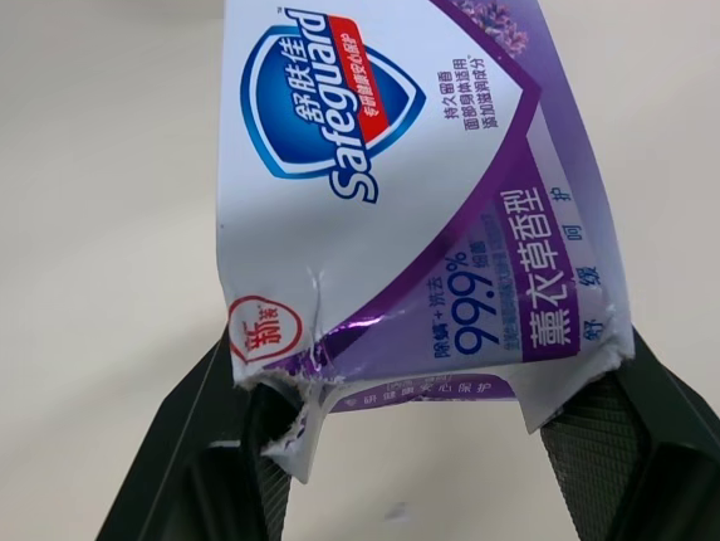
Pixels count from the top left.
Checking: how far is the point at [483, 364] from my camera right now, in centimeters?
The depth is 6.3 centimeters.
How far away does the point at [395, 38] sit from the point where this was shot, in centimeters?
Roughly 9.1 centimeters.
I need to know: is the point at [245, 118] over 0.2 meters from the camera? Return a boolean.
false
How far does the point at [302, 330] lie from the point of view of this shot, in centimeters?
Depth: 6.4 centimeters.
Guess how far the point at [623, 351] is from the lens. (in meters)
Approximately 0.065 meters.
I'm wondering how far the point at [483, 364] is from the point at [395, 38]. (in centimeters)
I get 6.3 centimeters.
